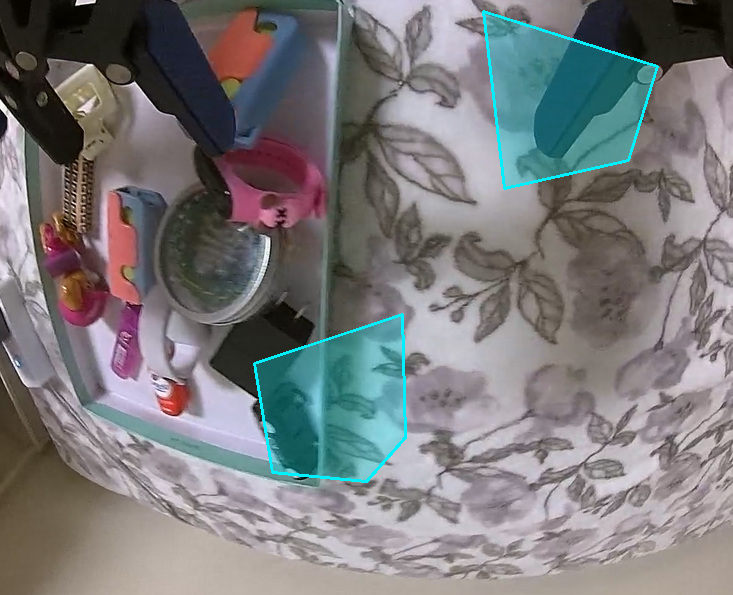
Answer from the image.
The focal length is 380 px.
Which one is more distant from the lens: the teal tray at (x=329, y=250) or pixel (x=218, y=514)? Pixel (x=218, y=514)
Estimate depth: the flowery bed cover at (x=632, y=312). 19.3 centimeters
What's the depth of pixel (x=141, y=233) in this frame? 19.0 centimeters
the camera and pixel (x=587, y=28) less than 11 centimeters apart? Yes
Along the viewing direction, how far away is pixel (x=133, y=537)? 36.1 centimeters
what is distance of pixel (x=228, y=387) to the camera 25.3 centimeters
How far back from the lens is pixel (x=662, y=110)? 14.0 centimeters
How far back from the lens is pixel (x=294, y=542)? 34.9 centimeters
